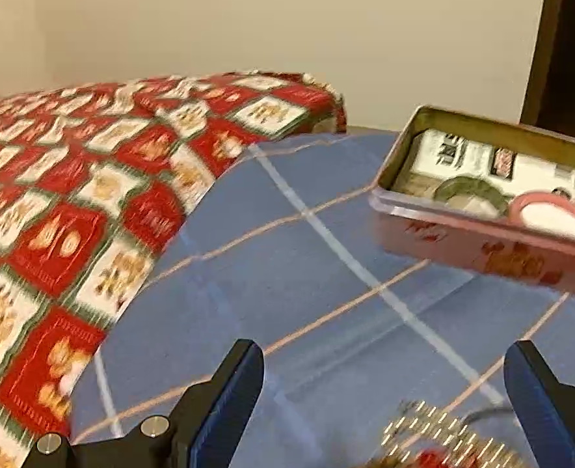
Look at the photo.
> Which of these two is further from the camera: the pink tin box at column 508, row 258, pixel column 282, row 56?
That's pixel column 282, row 56.
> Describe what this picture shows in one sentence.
A blue cloth with crossing pale lines covers a surface, with a red and white patterned cloth on the left, an open box holding ring-shaped items on the right, and dark gripper fingers at the bottom.
> depth check: pixel column 574, row 5 beyond pixel column 388, row 137? Answer yes or no.
yes
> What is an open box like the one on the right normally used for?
It is normally used for holding and storing small things.
> Which is farther away in this picture, pixel column 479, row 146 or pixel column 534, row 254?
My answer is pixel column 479, row 146.
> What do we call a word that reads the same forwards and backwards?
A word that reads the same in both directions is called a palindrome.
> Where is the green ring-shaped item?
In the open box
> Check: the blue checked cloth at column 313, row 284 nearer than 600 mm to camera? Answer yes or no.
yes
